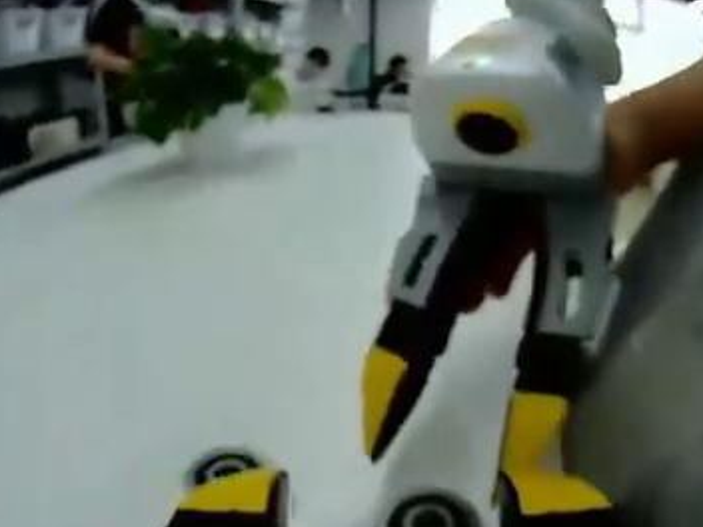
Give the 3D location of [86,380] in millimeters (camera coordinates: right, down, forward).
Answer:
(-181, 77, 240)

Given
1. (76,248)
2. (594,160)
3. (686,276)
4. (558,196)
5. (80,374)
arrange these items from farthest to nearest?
1. (76,248)
2. (80,374)
3. (686,276)
4. (558,196)
5. (594,160)

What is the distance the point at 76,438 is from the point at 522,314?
320mm

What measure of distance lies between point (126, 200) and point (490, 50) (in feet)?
2.178

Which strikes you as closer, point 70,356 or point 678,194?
point 678,194

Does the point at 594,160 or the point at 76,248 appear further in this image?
the point at 76,248

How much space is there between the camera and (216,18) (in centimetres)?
306.1

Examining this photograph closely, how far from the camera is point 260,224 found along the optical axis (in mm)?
501

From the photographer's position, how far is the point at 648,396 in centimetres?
18.9

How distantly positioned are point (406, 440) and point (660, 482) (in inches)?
5.39

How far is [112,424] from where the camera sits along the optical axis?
208mm

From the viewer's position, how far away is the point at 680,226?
205 mm

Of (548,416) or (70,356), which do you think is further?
(70,356)

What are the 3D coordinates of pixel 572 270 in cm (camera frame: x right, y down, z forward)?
(8.6, 0.2, 15.1)

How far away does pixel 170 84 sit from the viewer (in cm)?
68.5

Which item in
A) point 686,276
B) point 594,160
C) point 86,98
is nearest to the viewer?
point 594,160

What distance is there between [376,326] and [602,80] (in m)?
0.220

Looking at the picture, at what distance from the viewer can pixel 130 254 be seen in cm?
43.0

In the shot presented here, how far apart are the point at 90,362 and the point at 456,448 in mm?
250

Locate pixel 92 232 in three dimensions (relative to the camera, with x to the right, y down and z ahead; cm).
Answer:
(-35.4, -4.4, 50.2)

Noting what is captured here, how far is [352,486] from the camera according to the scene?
17.8 cm

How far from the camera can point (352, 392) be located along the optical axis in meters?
0.238

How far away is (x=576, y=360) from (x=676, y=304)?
0.122 m
